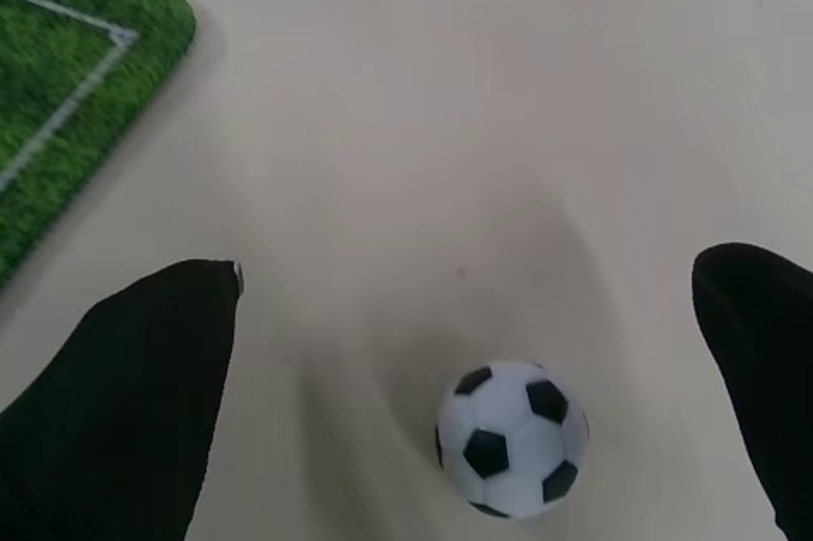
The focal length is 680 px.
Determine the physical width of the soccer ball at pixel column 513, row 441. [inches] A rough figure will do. around 1 in
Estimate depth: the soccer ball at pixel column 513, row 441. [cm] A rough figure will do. around 10 cm
